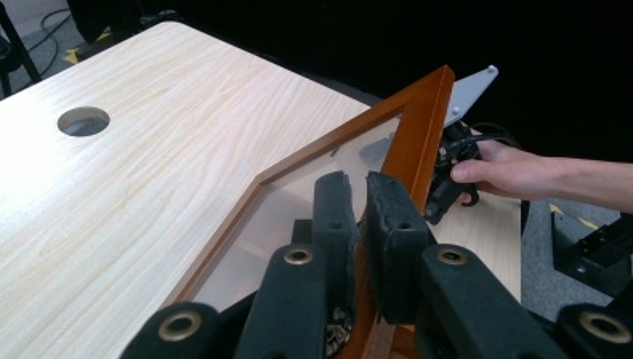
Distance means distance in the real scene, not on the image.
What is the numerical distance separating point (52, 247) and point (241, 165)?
0.189 m

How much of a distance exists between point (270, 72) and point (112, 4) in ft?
3.482

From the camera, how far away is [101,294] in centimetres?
28.4

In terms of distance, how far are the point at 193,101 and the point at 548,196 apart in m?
0.438

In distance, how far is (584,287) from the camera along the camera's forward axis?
1339mm

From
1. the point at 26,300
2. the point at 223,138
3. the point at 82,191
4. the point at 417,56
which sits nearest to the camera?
the point at 26,300

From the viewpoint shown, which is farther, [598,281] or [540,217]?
[540,217]

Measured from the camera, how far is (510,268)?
39.7 cm

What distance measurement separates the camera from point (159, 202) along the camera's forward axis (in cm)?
34.9

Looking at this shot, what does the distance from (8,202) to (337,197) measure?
0.359m

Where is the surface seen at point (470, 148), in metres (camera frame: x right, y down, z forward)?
(0.152, -0.031, 0.339)

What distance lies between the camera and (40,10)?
5.449ft

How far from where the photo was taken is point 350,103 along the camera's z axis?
0.527 meters

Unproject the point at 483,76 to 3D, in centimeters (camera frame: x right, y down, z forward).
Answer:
(15.4, -9.6, 31.8)

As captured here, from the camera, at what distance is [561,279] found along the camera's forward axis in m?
1.339

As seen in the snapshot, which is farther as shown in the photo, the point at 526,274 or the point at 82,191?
the point at 526,274

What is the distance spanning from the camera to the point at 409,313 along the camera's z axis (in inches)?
3.18

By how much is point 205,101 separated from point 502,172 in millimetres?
364

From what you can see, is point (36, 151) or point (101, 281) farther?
point (36, 151)

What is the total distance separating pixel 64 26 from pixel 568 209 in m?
2.568

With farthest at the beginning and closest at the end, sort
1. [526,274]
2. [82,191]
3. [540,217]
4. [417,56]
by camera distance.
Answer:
[540,217] → [526,274] → [417,56] → [82,191]

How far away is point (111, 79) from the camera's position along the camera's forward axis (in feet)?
1.460

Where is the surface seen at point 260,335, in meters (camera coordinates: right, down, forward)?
(-0.009, 0.024, 0.053)
